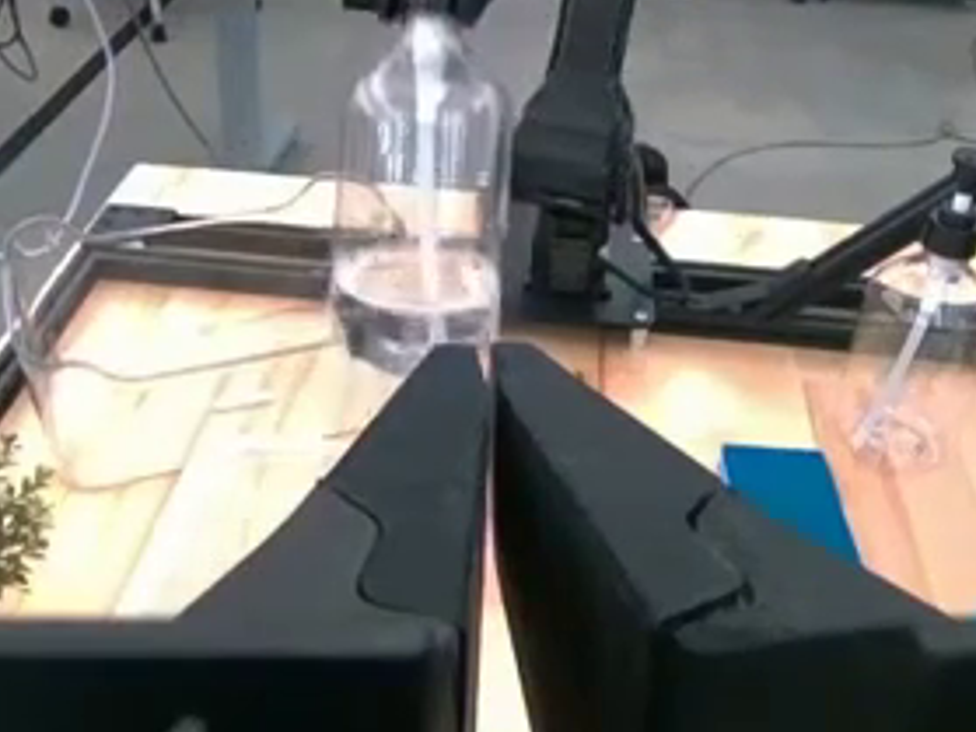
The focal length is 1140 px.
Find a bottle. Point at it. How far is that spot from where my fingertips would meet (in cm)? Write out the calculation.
Where the fingertips would meet: at (491, 404), depth: about 11.0 cm
Bottle: at (428, 110), depth: about 45.8 cm
Ahead = object depth - fingertip depth = 45.8 - 11.0 = 34.8 cm
Right of the fingertips: about 0.7 cm
Down from the fingertips: about -5.8 cm
Total distance = sqrt(ahead^2 + right^2 + down^2) = sqrt(34.8^2 + 0.7^2 + (-5.8)^2) = 35.3 cm
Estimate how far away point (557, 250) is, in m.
0.821
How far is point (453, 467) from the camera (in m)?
0.077
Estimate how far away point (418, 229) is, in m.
0.466
